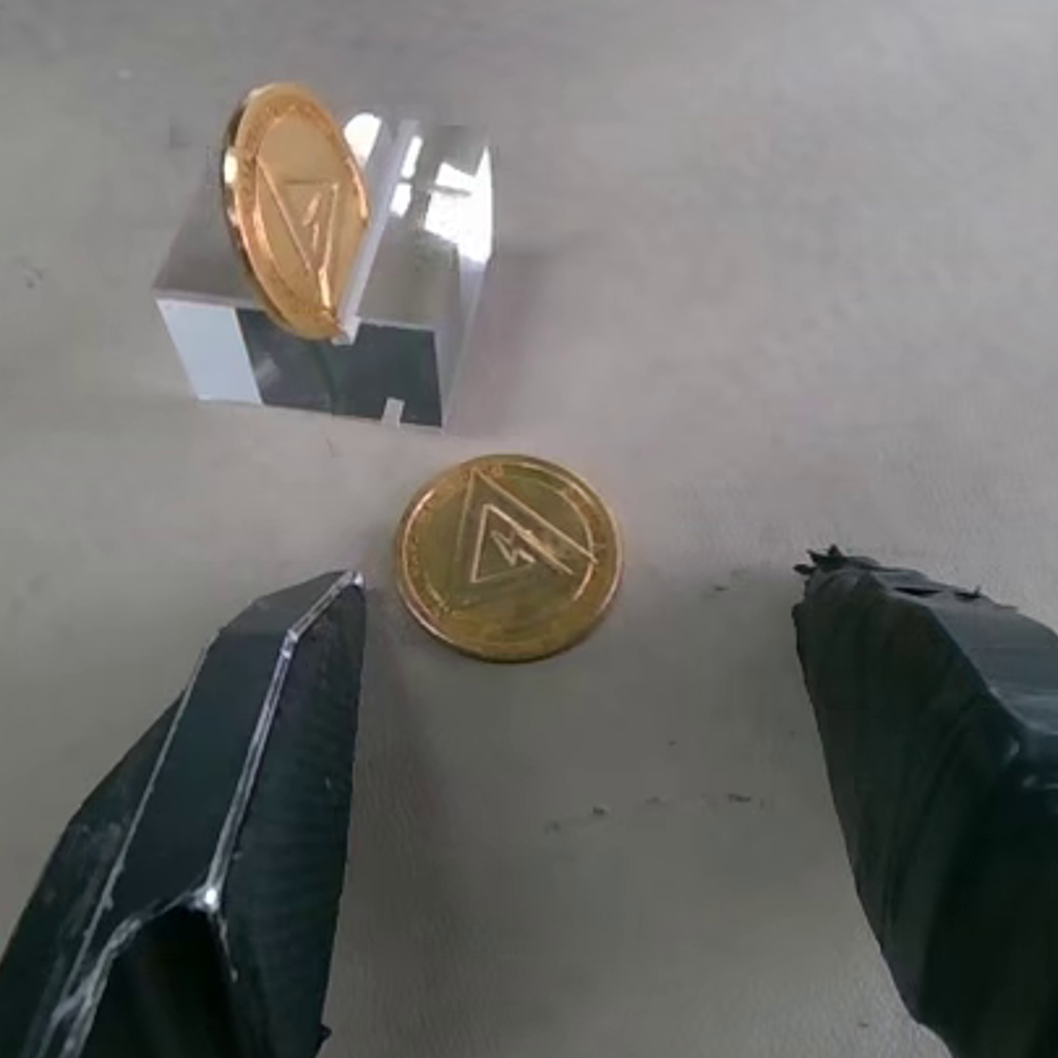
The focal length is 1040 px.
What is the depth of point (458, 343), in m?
0.12
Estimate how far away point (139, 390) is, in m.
0.12
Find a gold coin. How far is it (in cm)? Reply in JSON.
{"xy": [508, 547], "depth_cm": 10.5}
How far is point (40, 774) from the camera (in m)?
0.10
